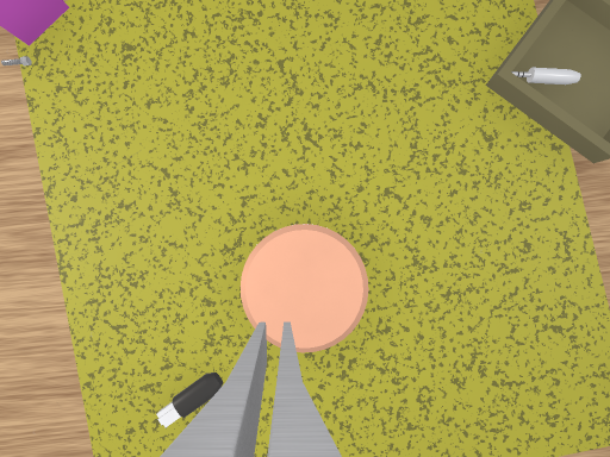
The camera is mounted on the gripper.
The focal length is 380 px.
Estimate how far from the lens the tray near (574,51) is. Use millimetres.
Depth: 285 millimetres.

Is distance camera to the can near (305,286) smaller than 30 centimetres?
yes

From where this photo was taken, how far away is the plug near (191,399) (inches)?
The plug near (191,399) sits about 10.6 inches away.

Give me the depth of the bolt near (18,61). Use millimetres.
Estimated at 291 millimetres.

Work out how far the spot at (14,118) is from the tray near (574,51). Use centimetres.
Best guess: 42.6 centimetres.

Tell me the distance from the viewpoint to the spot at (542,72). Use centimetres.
I'd say 27.4 centimetres.

